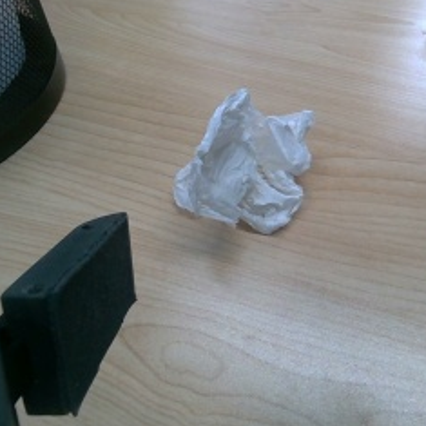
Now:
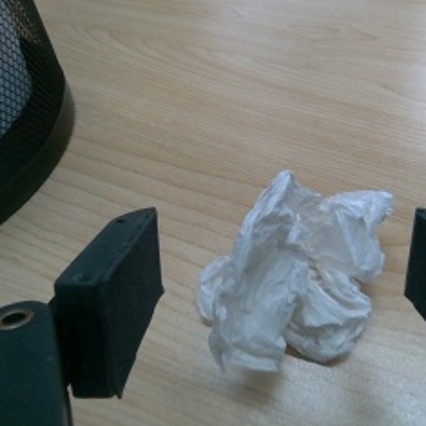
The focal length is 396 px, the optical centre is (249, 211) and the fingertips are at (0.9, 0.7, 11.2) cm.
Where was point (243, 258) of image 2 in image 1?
[211, 139]
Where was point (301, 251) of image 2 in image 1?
[251, 150]
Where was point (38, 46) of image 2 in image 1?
[33, 19]
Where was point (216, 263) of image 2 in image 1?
[188, 167]
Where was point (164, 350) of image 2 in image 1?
[150, 234]
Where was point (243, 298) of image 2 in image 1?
[211, 170]
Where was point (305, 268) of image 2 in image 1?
[254, 164]
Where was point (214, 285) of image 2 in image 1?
[187, 183]
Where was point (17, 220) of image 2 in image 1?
[23, 153]
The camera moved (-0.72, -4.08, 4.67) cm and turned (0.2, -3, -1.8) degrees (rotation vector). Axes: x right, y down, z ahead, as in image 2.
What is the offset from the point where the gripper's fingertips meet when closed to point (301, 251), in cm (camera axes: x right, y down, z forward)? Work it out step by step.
Same point in image 1: (251, 150)
Lens distortion: small
Corrected for the turn = (251, 150) rotated by (-0.2, 3, 1.8) degrees = (274, 152)
Parallax in y = 152 − 251 = -99 px
Pixels from centre = 152 − 211 = -59 px
Depth = (focal length × move down − pixels from centre × move ahead) ÷ parallax = (396 × (-4.08) − (-59) × 4.67) ÷ (-99) = (-1615.68 − (-275.53)) ÷ (-99) = -1340.15 ÷ (-99) = 13.5 cm
Right of the camera = (x − centre x) × depth ÷ focal length = (301 − 249) × 13.5 ÷ 396 = 1.8 cm
Down from the camera = (y − centre y) × depth ÷ focal length = (251 − 211) × 13.5 ÷ 396 = 1.4 cm
From the fingertips = (right, down, depth) − fingertips = (1.8, 1.4, 13.5) − (0.9, 0.7, 11.2) = (0.9, 0.7, 2.3) cm
Is that point where the fingertips would close? no
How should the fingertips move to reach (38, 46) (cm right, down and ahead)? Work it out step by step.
Same point in image 1: (33, 19)
Lens distortion: small
Corrected for the turn = (33, 19) rotated by (-0.2, 3, 1.8) degrees = (65, 19)
Parallax in x = 65 − 38 = 27 px
Pixels from centre = 65 − 249 = -184 px
Depth = (focal length × move right − pixels from centre × move ahead) ÷ parallax = (396 × (-0.72) − (-184) × 4.67) ÷ 27 = (-285.12 − (-859.28)) ÷ 27 = 574.16 ÷ 27 = 21.3 cm
Right of the camera ≈ -11.5 cm
Down from the camera ≈ -9.0 cm
From the fingertips = (right, down, depth) − fingertips = (-11.5, -9.0, 21.3) − (0.9, 0.7, 11.2) = (-12.4, -9.7, 10.1) cm
Is that point where the fingertips would close? no
